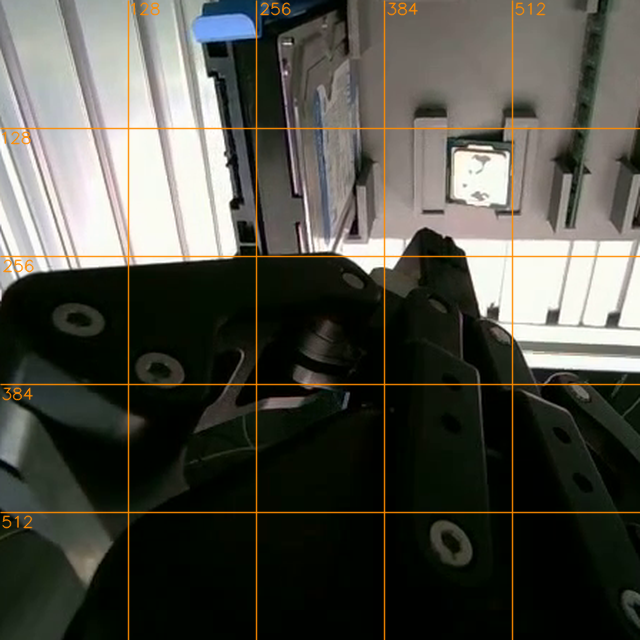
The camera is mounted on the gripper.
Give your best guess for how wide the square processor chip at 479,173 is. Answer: 0.035 meters
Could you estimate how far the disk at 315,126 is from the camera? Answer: 0.195 meters
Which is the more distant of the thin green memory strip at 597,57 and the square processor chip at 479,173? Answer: The square processor chip
